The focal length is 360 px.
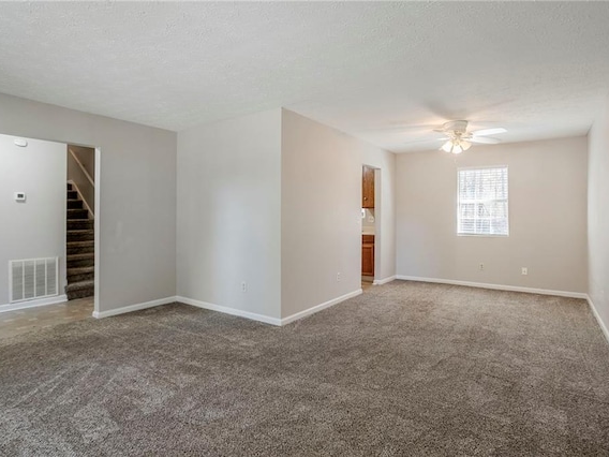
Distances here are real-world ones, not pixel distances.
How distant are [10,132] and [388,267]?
19.4ft

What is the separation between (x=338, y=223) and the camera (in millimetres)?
5101

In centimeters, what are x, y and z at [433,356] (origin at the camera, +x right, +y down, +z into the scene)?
(115, 114, 321)

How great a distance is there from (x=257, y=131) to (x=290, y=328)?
232 centimetres

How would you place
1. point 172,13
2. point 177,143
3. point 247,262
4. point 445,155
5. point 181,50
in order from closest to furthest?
point 172,13, point 181,50, point 247,262, point 177,143, point 445,155

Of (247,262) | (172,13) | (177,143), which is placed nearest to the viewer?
(172,13)

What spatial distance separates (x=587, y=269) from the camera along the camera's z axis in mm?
5465

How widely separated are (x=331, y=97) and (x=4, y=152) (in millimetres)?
4419

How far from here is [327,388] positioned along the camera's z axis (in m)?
2.58

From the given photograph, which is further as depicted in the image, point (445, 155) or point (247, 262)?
point (445, 155)

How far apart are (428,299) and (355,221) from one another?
5.22ft

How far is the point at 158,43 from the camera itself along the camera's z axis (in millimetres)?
2509

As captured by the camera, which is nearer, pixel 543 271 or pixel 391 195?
pixel 543 271

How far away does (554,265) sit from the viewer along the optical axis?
5.72m

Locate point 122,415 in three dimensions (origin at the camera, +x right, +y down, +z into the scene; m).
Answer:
(-1.15, 1.18, 2.21)

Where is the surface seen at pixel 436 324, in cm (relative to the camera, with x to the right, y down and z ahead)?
(153, 111, 415)

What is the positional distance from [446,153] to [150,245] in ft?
17.3

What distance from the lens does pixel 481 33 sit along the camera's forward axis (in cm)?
241

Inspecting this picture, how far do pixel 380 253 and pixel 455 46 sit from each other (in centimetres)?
434

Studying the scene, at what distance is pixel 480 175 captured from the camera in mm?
6304

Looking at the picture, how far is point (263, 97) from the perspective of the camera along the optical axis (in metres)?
3.65

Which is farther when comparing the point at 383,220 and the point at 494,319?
the point at 383,220

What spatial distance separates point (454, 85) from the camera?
11.0 feet
